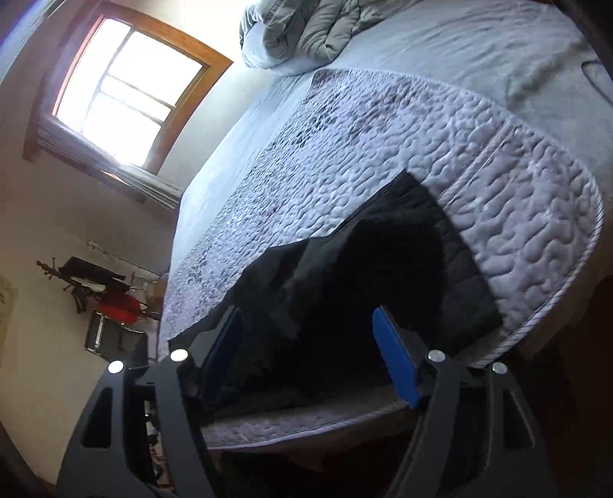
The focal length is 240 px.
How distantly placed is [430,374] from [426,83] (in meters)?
0.422

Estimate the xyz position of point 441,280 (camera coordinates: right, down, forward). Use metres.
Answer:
(0.116, 0.025, 0.180)

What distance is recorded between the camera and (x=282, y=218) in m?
0.448

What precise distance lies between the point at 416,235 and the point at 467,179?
3.68 inches

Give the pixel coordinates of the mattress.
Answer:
(517,214)

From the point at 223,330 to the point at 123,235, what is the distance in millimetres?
3019

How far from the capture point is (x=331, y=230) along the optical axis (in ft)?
1.084

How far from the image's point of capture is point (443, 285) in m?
0.178

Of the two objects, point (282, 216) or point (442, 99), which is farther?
point (282, 216)

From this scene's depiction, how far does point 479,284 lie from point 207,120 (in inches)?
88.97

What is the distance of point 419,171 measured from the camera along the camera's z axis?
9.80 inches

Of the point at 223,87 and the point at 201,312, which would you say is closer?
the point at 201,312

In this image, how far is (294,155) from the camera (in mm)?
551

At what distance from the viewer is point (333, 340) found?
0.222 meters

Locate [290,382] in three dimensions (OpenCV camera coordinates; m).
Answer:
(-0.020, 0.156, 0.247)

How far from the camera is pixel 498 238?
168 millimetres

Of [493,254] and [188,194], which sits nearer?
[493,254]

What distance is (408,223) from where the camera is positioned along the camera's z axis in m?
0.210
